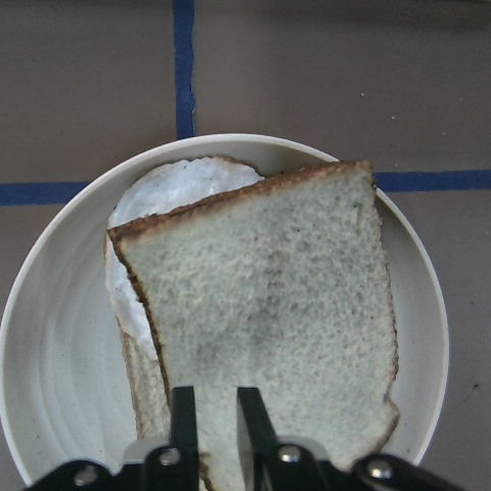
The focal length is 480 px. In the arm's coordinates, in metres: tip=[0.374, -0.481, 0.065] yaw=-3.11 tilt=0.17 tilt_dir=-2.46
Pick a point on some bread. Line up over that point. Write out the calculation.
Bread: pixel (271, 306)
Where the gripper would land: (203, 393)
Offset right in the picture ~ 0.027 m
Offset up in the picture ~ 0.033 m
Picture right, in the arm's axes = (cos(yaw), sin(yaw)) = (cos(-3.11), sin(-3.11)) = (-1.000, -0.032)
Picture up, in the arm's axes = (-sin(yaw), cos(yaw)) = (0.032, -1.000)
Move = offset right * picture right + offset up * picture up = 0.027 * (-1.000, -0.032) + 0.033 * (0.032, -1.000) = (-0.026, -0.034) m
Goal = tip + move = (0.374, -0.481) + (-0.026, -0.034) = (0.348, -0.515) m
Distance to move = sqrt((-0.026)**2 + (-0.034)**2) = 0.043 m
Lined up before moving (within 0.02 m)? 0.043 >= 0.02, so no
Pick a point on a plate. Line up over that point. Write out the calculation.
Plate: pixel (56, 347)
Where the gripper would land: (203, 393)
Offset right in the picture ~ -0.060 m
Offset up in the picture ~ 0.014 m
Picture right, in the arm's axes = (cos(yaw), sin(yaw)) = (cos(-3.11), sin(-3.11)) = (-1.000, -0.032)
Picture up, in the arm's axes = (-sin(yaw), cos(yaw)) = (0.032, -1.000)
Move = offset right * picture right + offset up * picture up = -0.060 * (-1.000, -0.032) + 0.014 * (0.032, -1.000) = (0.060, -0.012) m
Goal = tip + move = (0.374, -0.481) + (0.060, -0.012) = (0.434, -0.493) m
Distance to move = sqrt(0.060**2 + (-0.012)**2) = 0.061 m
Lined up before moving (within 0.02 m)? 0.061 >= 0.02, so no
